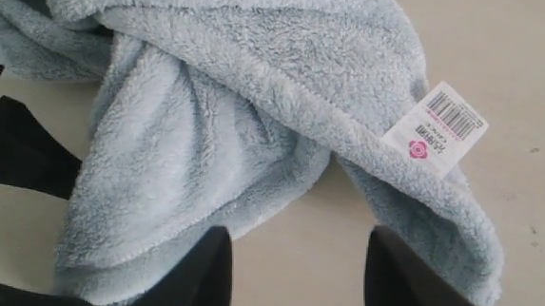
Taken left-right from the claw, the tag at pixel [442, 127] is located 6.1 centimeters right.
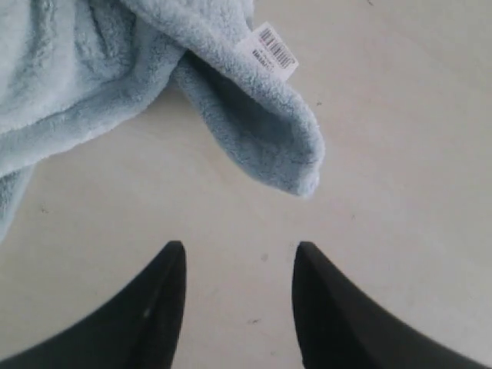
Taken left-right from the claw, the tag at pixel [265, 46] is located 1.2 centimeters right.
